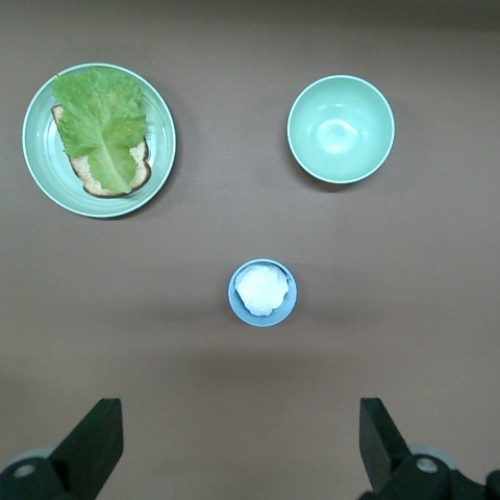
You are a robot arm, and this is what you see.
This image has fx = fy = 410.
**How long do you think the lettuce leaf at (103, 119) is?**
16.5 cm

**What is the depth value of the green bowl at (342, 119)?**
54.2 cm

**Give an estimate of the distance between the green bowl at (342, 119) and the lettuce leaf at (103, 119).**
31.1 cm

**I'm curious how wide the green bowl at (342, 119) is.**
13.4 cm

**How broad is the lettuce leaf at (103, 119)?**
11.0 cm

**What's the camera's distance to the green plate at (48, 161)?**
53.6 cm

